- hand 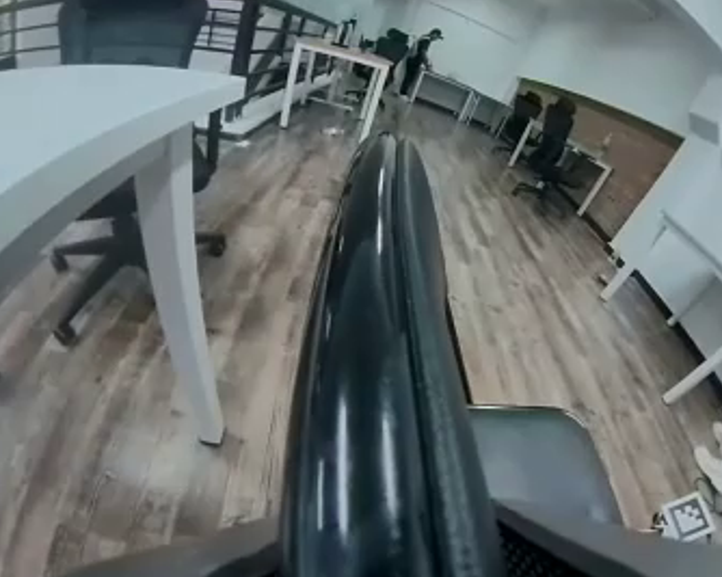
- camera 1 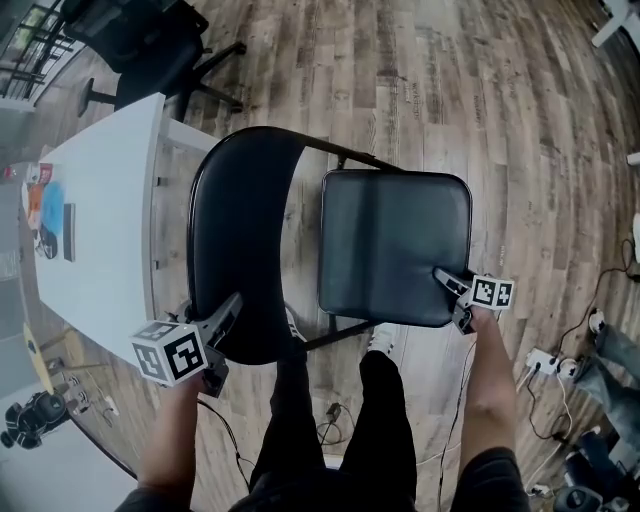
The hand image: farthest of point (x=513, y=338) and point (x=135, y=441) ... point (x=513, y=338)
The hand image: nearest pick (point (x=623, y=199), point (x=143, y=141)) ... point (x=143, y=141)
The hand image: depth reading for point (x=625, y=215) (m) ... 2.88
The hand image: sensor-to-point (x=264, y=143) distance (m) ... 2.46
